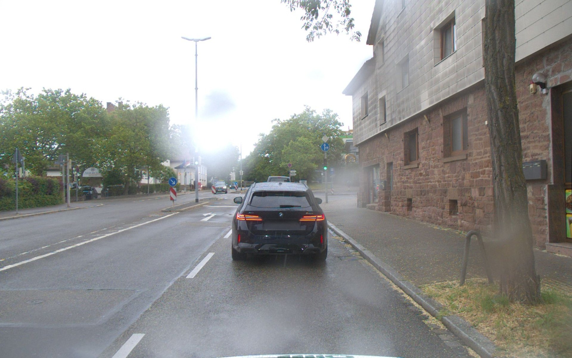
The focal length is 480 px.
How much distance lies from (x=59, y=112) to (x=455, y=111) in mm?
48522

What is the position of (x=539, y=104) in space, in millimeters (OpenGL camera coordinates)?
(5006, 1365, -9677)

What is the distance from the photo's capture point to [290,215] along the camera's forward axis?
8.63 m

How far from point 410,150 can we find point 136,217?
37.2 ft

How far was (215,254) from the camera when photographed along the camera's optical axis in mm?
10435

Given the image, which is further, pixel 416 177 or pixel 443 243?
pixel 416 177

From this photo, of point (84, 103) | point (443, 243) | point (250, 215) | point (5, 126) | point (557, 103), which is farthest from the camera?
point (84, 103)

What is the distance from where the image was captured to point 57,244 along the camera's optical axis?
11546mm

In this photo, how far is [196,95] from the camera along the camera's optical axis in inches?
1233

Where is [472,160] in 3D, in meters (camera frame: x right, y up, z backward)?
(4.77, 0.40, -12.64)

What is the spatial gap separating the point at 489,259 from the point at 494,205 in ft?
17.7

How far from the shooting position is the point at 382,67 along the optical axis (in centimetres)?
2054

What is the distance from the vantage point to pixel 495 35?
5373mm

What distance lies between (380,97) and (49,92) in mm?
47255

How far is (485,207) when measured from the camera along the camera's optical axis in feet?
38.7

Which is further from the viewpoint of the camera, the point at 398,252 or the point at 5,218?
the point at 5,218

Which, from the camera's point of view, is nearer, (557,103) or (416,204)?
(557,103)

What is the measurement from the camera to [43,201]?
1215 inches

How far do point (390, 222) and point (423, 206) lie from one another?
1.26 meters

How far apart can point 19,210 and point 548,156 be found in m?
24.2

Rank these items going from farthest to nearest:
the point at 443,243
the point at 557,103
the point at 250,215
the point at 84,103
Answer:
the point at 84,103 → the point at 443,243 → the point at 557,103 → the point at 250,215

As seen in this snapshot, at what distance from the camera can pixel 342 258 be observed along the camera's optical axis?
29.9 ft

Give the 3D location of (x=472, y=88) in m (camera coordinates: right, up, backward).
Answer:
(4.71, 2.17, -12.46)
